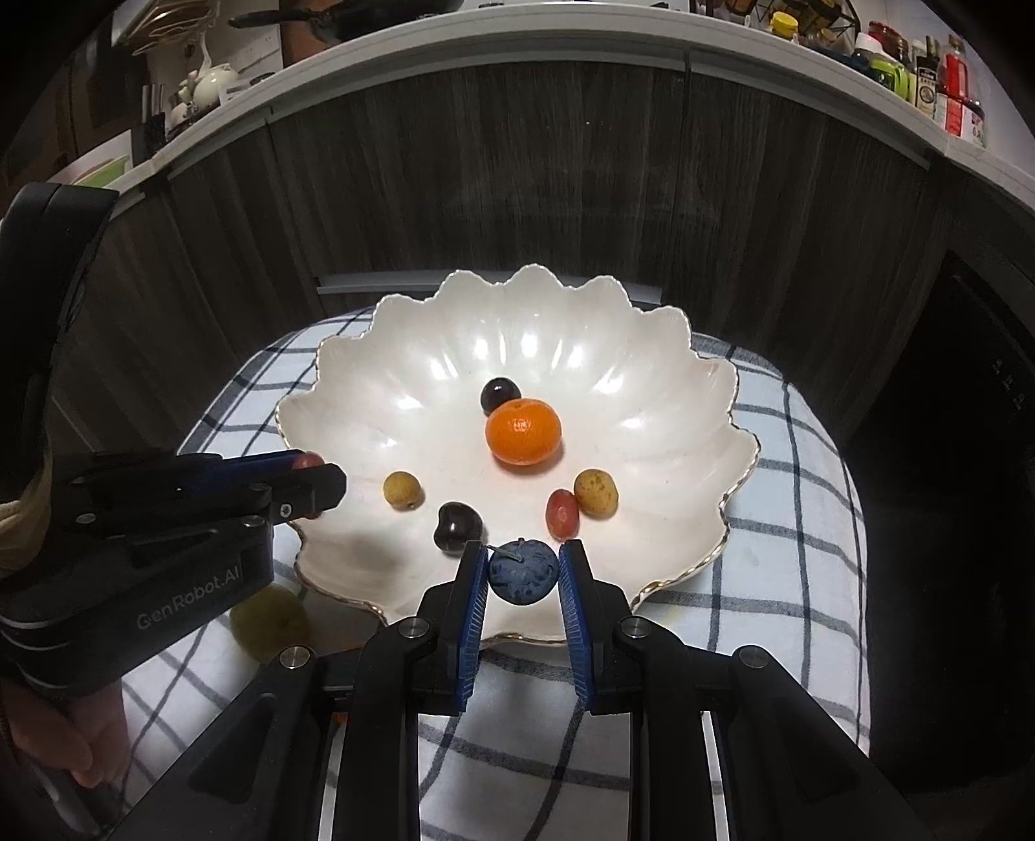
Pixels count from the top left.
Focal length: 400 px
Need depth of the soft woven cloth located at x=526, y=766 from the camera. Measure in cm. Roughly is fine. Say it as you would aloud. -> Fifteen centimetres.
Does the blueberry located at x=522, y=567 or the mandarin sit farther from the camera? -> The mandarin.
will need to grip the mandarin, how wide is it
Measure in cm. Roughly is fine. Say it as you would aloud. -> Five centimetres.
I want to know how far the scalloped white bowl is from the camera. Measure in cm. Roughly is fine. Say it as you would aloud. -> Twenty-seven centimetres.
